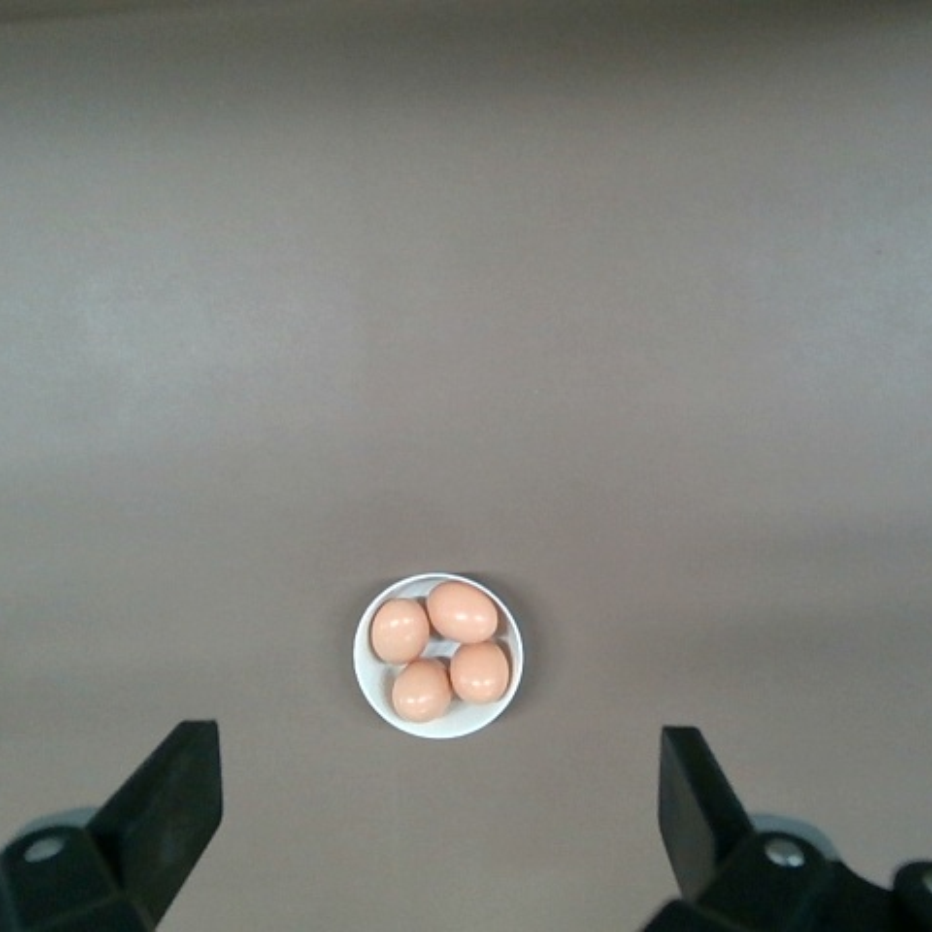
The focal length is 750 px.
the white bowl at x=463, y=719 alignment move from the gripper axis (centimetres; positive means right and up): (-0.9, -16.0)
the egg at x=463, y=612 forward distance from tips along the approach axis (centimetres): 35.3
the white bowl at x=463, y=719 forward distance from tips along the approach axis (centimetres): 35.4
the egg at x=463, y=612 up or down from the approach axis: down
